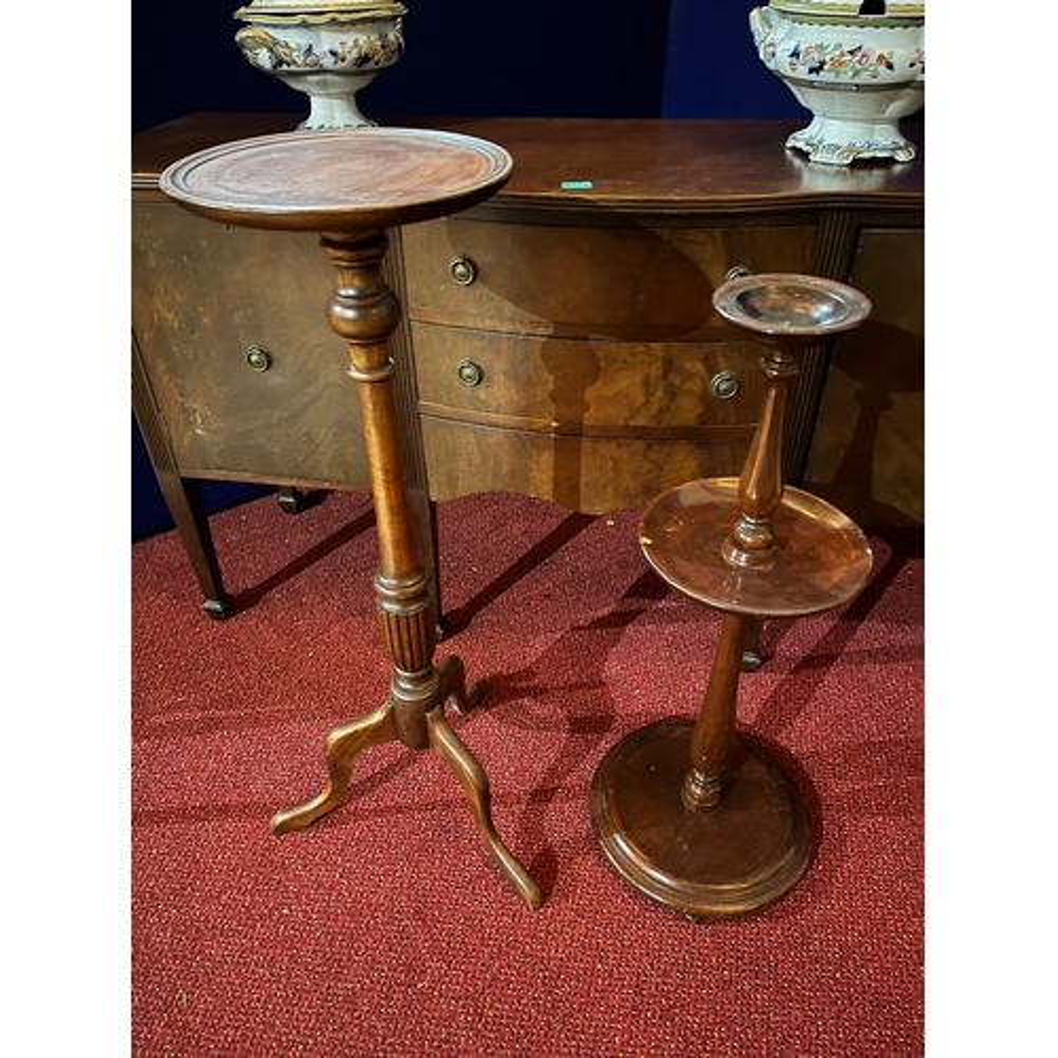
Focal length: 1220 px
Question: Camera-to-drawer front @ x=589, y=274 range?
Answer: about 164 cm

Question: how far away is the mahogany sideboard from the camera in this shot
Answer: about 169 cm

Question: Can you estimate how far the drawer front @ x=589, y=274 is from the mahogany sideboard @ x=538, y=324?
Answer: about 10 cm

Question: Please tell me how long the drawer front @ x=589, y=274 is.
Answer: about 55 cm

